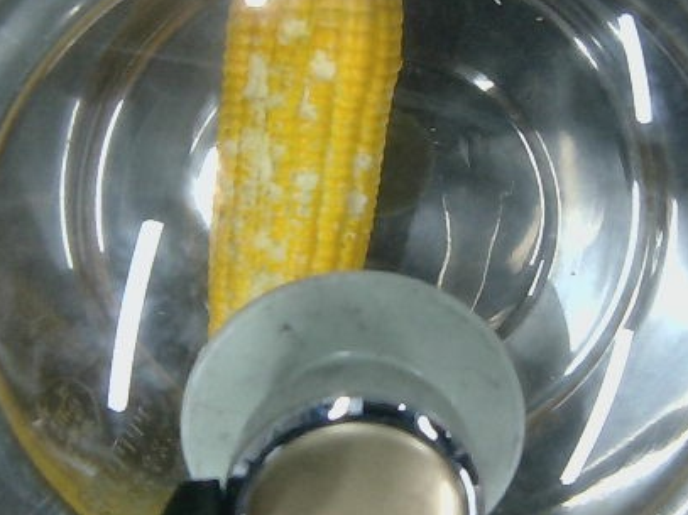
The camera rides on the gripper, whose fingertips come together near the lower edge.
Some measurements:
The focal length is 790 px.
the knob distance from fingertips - 3.1 centimeters
